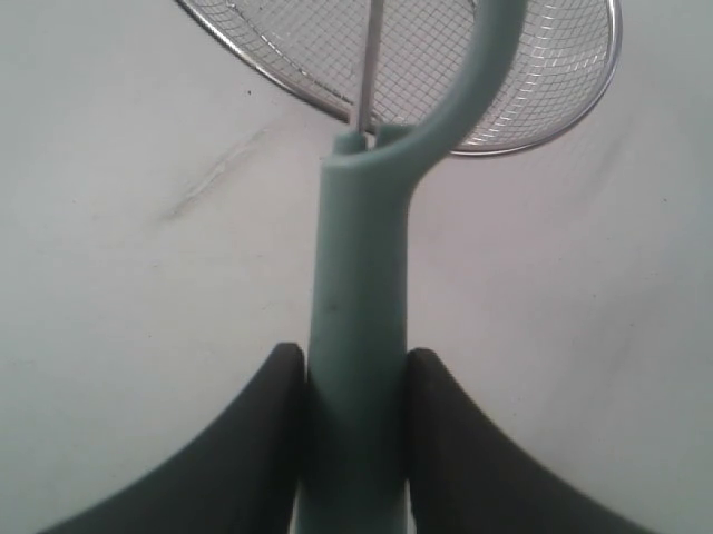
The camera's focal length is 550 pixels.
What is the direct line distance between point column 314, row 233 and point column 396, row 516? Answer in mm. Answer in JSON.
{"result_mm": 229}

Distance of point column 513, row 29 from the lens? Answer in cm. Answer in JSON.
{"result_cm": 10.3}

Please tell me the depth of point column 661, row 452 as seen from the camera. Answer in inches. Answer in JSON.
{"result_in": 11.9}

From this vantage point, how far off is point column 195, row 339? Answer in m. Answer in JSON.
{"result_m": 0.294}

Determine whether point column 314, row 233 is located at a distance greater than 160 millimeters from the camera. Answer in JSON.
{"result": true}

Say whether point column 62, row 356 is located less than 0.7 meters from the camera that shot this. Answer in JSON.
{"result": true}

